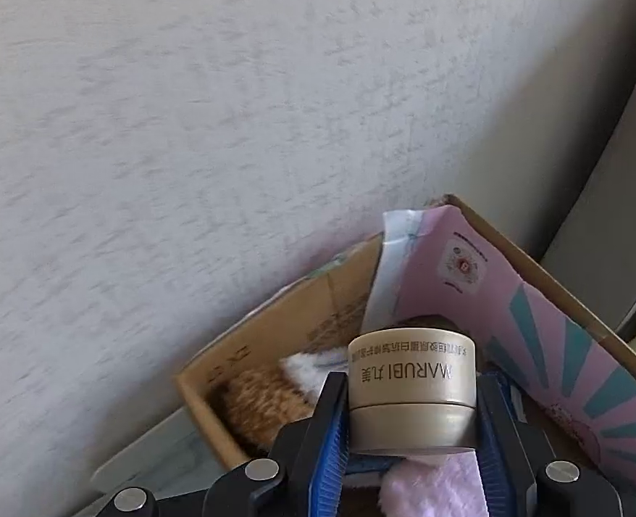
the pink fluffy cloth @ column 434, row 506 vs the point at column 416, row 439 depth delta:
0.074 m
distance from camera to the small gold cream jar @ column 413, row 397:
0.097 m
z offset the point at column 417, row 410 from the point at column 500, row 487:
0.022 m
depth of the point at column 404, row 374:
0.099 m
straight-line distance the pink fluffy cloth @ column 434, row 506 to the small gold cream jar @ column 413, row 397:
0.108 m
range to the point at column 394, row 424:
0.097 m
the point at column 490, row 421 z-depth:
0.091 m
